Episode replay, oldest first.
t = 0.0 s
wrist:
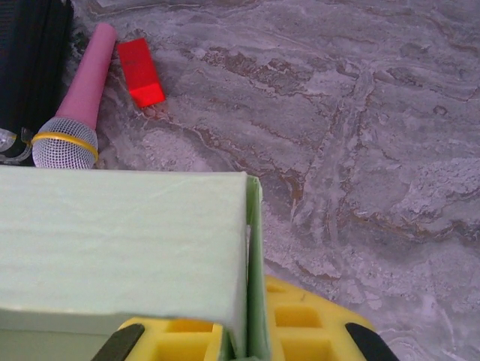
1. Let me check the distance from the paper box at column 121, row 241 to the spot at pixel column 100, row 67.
28.6 cm.
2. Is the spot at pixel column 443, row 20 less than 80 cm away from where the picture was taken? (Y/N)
Y.
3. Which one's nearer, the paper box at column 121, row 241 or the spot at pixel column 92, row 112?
The paper box at column 121, row 241.
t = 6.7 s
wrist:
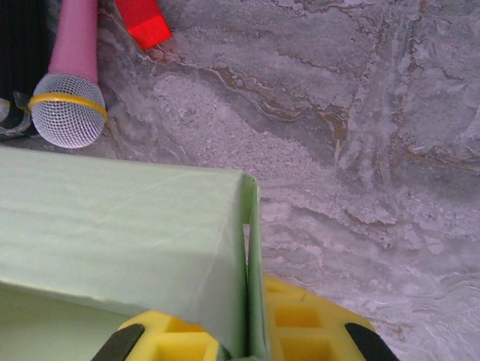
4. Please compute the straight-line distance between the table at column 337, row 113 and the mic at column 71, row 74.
20.8 cm.
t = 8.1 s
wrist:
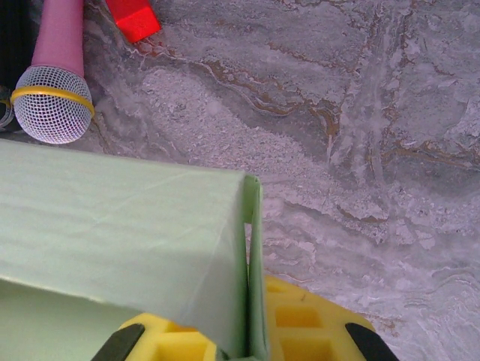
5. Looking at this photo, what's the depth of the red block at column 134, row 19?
22.5 cm.
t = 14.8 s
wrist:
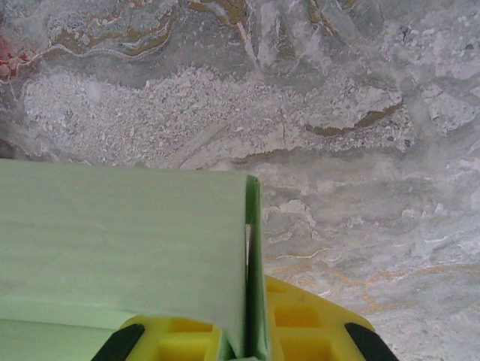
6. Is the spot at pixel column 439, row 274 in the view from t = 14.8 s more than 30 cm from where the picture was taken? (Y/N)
N.
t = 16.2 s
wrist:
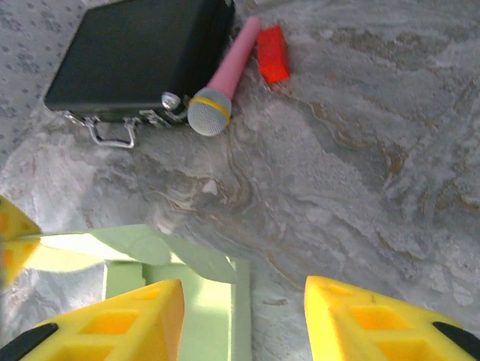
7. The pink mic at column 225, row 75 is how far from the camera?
36.2 cm.
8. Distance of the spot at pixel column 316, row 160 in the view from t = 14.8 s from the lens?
13.6 cm.
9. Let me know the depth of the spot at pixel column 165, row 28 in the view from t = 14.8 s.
14.8 cm.
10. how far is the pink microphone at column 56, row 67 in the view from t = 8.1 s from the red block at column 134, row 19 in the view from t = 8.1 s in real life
6.8 cm.
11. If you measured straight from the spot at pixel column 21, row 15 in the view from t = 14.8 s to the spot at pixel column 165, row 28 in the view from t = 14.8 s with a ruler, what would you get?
10.5 cm.
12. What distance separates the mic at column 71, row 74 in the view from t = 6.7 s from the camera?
21.5 cm.
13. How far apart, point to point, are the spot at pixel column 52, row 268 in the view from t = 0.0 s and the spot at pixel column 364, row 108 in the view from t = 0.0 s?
31.1 cm.
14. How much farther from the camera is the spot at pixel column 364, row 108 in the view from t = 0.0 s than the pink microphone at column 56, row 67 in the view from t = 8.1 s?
9.9 cm.
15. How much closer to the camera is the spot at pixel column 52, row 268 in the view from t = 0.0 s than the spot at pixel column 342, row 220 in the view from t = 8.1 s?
16.7 cm.
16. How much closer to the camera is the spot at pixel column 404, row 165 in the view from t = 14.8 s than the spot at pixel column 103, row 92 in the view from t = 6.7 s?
13.3 cm.
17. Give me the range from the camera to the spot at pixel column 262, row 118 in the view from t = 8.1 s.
23.9 cm.
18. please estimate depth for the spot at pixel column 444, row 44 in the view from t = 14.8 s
10.9 cm.
